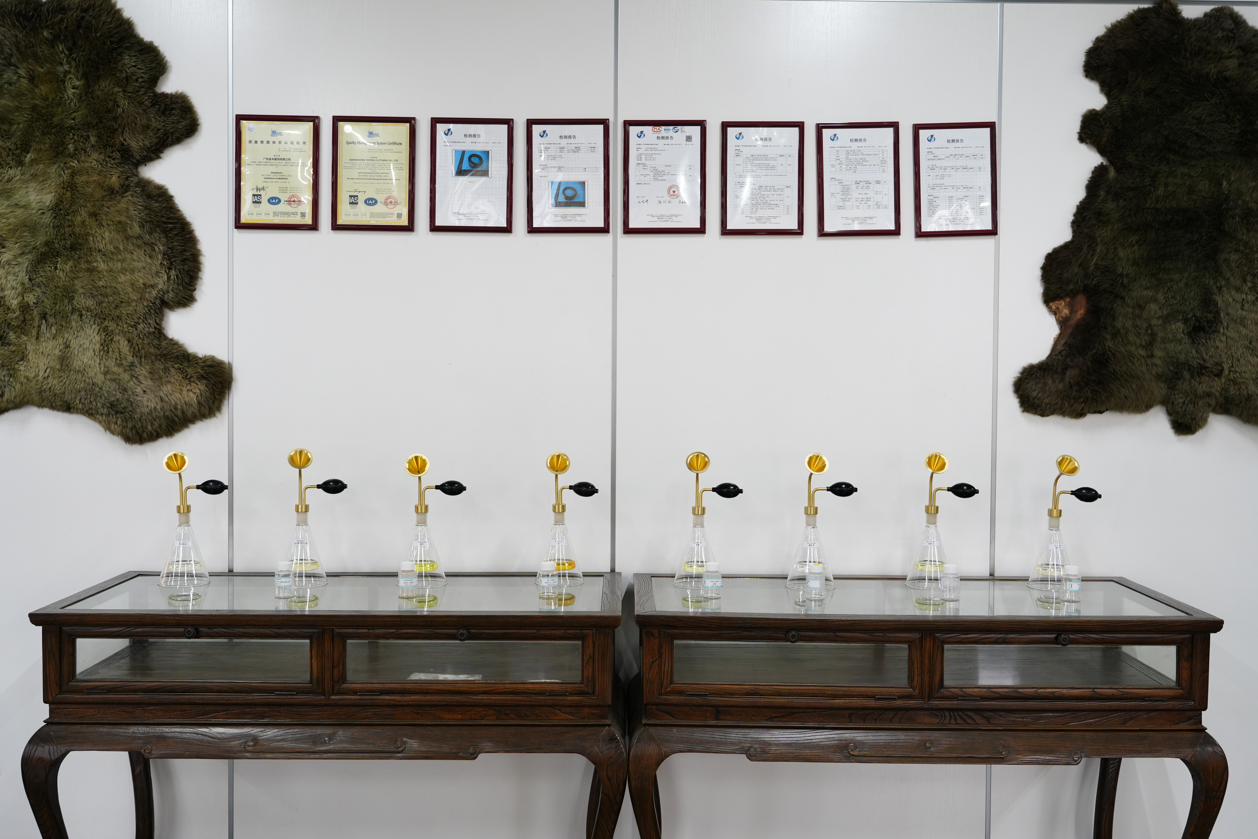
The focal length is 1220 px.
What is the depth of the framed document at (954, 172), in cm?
355.3
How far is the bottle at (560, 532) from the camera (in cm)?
344.8
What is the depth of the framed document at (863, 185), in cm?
347.6
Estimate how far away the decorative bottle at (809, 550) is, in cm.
334.0
